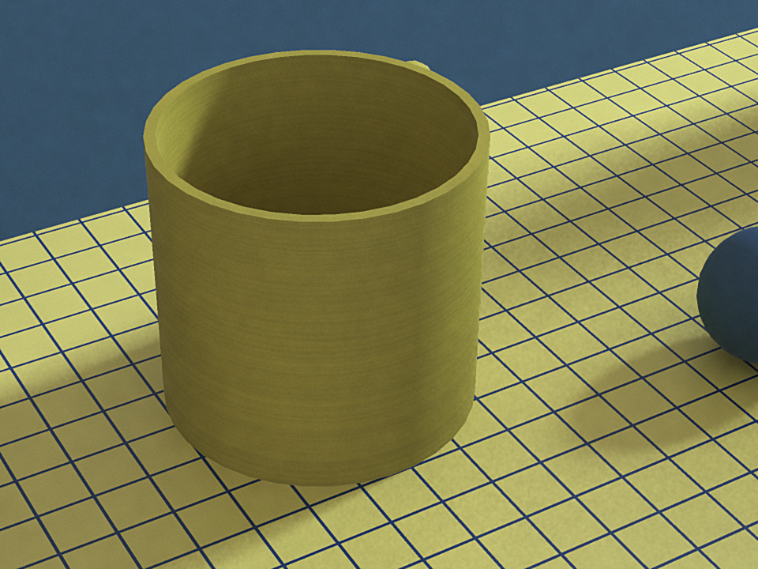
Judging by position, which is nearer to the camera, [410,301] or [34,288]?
[410,301]

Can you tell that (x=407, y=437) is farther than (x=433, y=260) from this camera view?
Yes

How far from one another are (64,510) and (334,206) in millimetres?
121

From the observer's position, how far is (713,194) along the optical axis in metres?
0.55

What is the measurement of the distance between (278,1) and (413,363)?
1.850 ft

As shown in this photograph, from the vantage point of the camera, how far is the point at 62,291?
1.622 ft

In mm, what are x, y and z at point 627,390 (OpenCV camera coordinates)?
(70, 30, 458)

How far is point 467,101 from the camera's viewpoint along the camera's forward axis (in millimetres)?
425

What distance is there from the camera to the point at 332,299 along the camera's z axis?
0.39 metres

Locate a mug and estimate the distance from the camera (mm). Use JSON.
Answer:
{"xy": [317, 297], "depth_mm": 389}

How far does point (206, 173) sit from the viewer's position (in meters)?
0.45

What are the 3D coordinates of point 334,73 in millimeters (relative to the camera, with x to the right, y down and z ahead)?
(-12, -58, 449)

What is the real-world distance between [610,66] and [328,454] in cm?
73.6

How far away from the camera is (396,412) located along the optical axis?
41.6cm

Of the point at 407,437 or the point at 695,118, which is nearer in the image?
the point at 407,437

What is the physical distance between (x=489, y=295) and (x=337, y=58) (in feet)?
0.31

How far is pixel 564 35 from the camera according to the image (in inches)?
42.11

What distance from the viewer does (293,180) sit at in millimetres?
468
